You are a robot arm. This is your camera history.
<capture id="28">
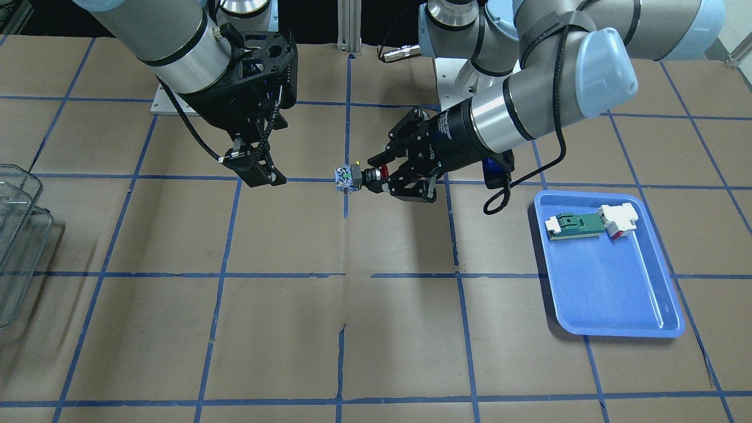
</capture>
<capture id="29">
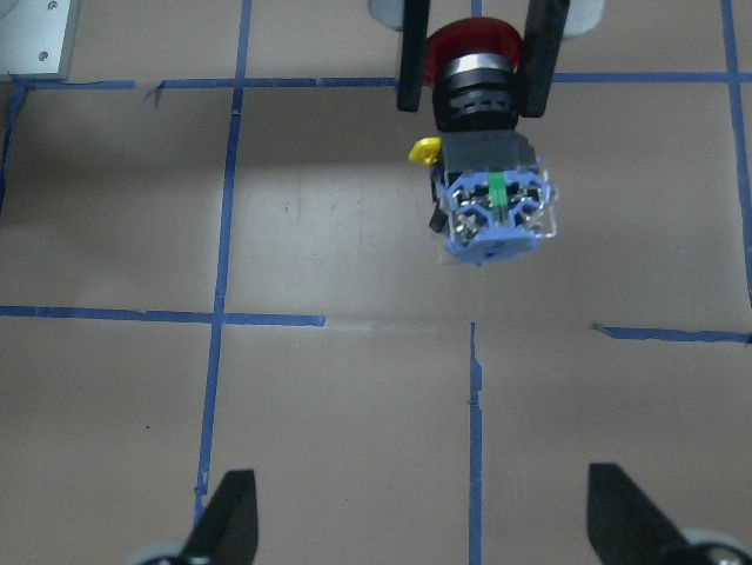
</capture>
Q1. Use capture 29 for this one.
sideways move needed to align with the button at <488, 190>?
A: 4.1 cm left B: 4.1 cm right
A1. B

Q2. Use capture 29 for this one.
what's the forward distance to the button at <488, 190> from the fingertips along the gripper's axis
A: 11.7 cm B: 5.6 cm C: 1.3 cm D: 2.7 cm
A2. A

